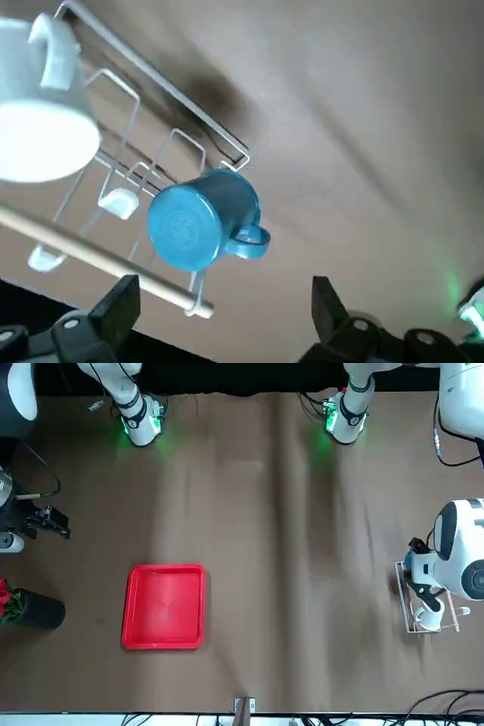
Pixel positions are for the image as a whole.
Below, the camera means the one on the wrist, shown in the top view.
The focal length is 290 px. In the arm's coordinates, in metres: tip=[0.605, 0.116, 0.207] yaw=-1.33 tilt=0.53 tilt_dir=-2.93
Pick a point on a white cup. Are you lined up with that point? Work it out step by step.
White cup: pixel (41, 129)
Going straight down, the gripper lands at: (242, 116)
Offset right in the picture ≈ -0.099 m
Offset up in the picture ≈ 0.067 m (measured in the arm's xy plane; from this camera angle, the point appears below the landing spot)
Picture right, in the arm's axes = (cos(yaw), sin(yaw)) = (cos(-1.33), sin(-1.33)) = (0.238, -0.971)
Picture up, in the arm's axes = (-sin(yaw), cos(yaw)) = (0.971, 0.238)
Move = offset right × picture right + offset up × picture up = -0.099 × (0.238, -0.971) + 0.067 × (0.971, 0.238) = (0.041, 0.112) m
New position = tip + move = (0.605, 0.116) + (0.041, 0.112) = (0.646, 0.228) m
Distance to move = √(0.041² + 0.112²) = 0.119 m
Lined up (within 0.02 m)? 0.119 ≥ 0.02, so no
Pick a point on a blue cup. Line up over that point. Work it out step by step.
Blue cup: pixel (203, 219)
Going straight down, the gripper lands at: (242, 116)
Offset right in the picture ≈ -0.020 m
Offset up in the picture ≈ -0.004 m
Picture right, in the arm's axes = (cos(yaw), sin(yaw)) = (cos(-1.33), sin(-1.33)) = (0.238, -0.971)
Picture up, in the arm's axes = (-sin(yaw), cos(yaw)) = (0.971, 0.238)
Move = offset right × picture right + offset up × picture up = -0.020 × (0.238, -0.971) + (-0.004) × (0.971, 0.238) = (-0.009, 0.018) m
New position = tip + move = (0.605, 0.116) + (-0.009, 0.018) = (0.596, 0.134) m
Distance to move = √((-0.009)² + 0.018²) = 0.02012 m
Lined up before the move (within 0.02 m)? 0.02012 ≥ 0.02, so no
